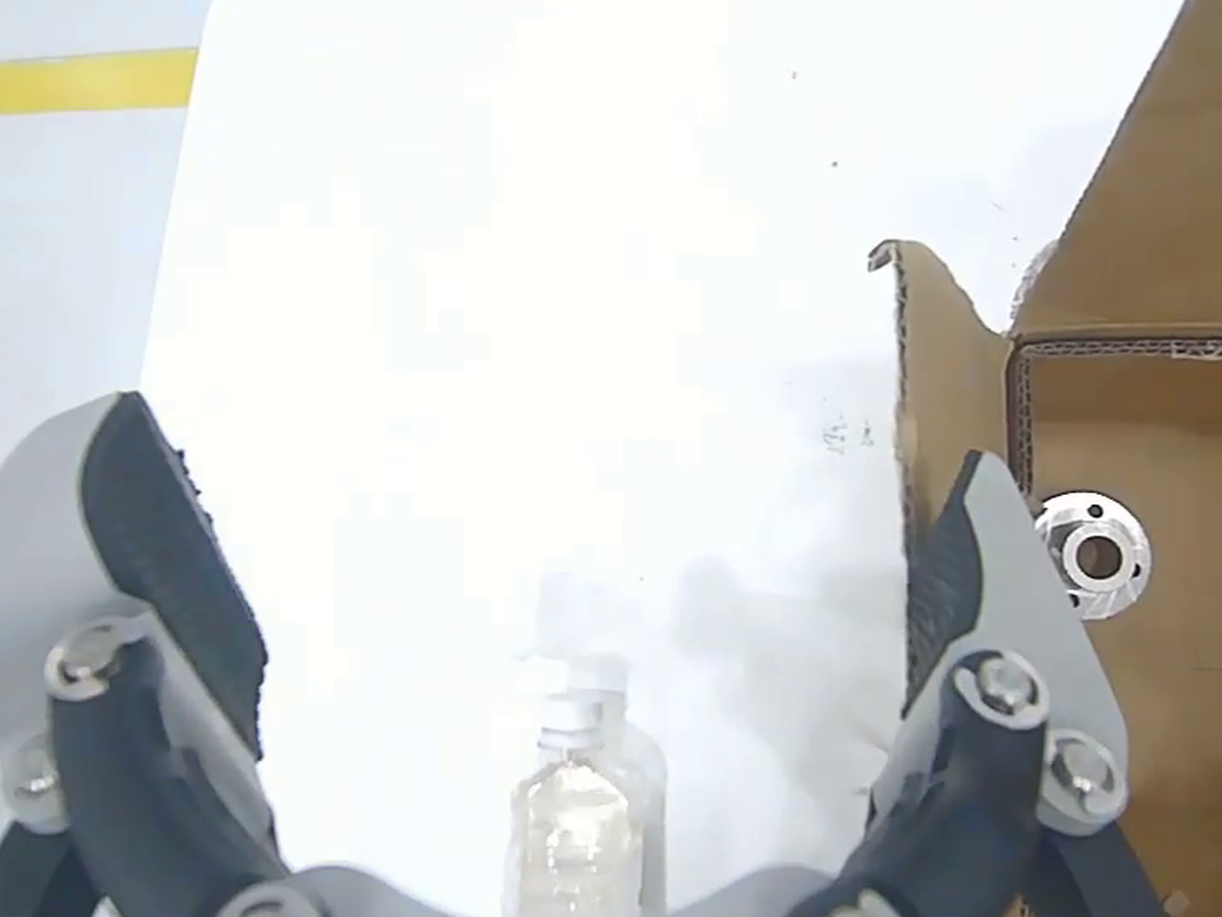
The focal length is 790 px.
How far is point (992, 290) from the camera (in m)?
0.376
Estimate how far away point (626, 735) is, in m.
0.386
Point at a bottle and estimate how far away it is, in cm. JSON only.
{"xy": [577, 843], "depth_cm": 34.7}
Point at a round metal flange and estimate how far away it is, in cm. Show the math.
Location: (1096, 541)
Edges: (1073, 492), (1127, 608)
Size in the image = sqrt((1127 - 1073)**2 + (608 - 492)**2) = 128 px
True size ~ 5.6 cm
Distance from the camera = focal length * true size / size in the image = 790 * 5.6 / 128 = 34.6 cm
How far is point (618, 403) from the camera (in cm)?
40.9
